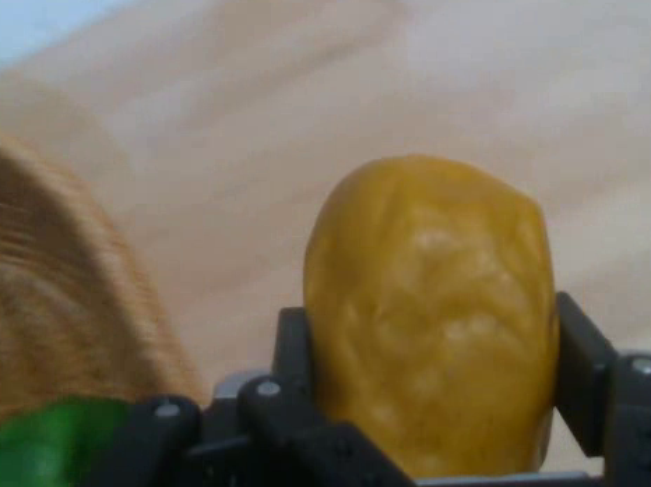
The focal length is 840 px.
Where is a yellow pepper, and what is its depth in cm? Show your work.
Position in the image: (429, 293)
Opposite edges: (310, 320), (554, 310)
Span in the image = √((554 - 310)² + (320 - 310)²) = 244 px
Real span ≈ 4.7 cm
Depth = focal length × real span / span in the image = 840 × 4.7 / 244 = 16.2 cm
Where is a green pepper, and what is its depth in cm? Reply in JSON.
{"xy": [4, 486], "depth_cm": 26.0}
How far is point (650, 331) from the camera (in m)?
0.294
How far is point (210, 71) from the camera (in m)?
0.362
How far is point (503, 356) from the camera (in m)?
0.157
